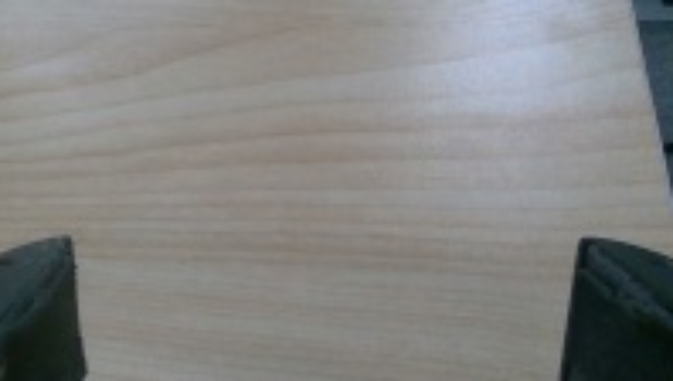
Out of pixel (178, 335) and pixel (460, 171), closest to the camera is pixel (178, 335).
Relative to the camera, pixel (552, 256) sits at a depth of 14.9 centimeters.
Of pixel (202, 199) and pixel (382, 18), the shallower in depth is pixel (202, 199).
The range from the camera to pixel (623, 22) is 20.2 centimeters.
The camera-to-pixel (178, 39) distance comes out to 21.3 centimeters.
